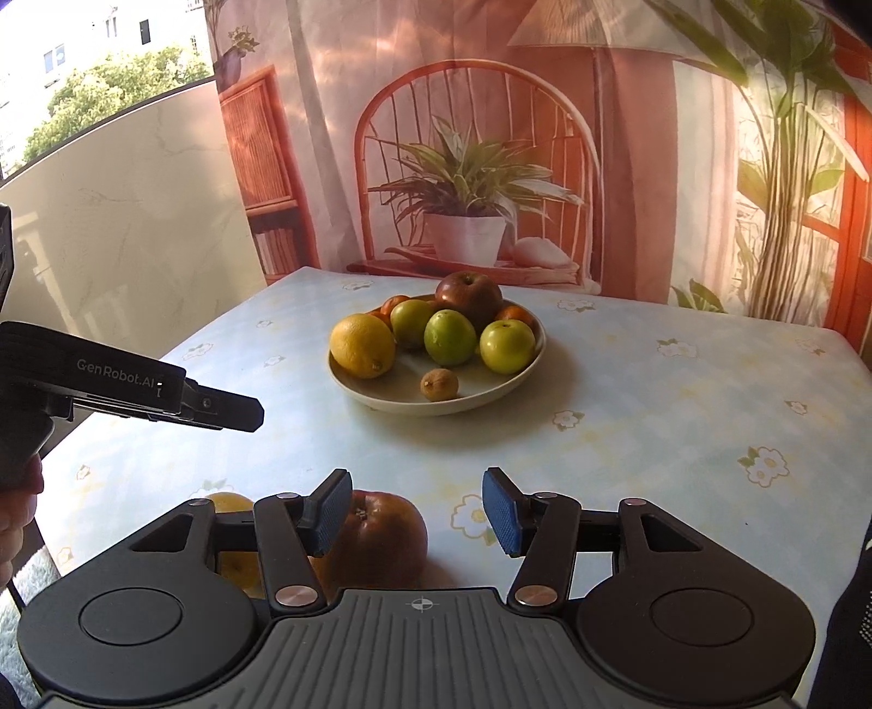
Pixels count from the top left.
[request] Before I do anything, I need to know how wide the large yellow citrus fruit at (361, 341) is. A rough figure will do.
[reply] Around 5cm across.
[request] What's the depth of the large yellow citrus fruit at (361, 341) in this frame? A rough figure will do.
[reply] Maybe 33cm.
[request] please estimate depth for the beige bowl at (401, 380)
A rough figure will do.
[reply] The beige bowl at (401, 380) sits about 35cm away.
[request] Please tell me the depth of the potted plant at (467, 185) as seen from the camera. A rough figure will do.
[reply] 56cm, roughly.
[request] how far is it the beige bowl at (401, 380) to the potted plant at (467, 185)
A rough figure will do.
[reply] I'd say 37cm.
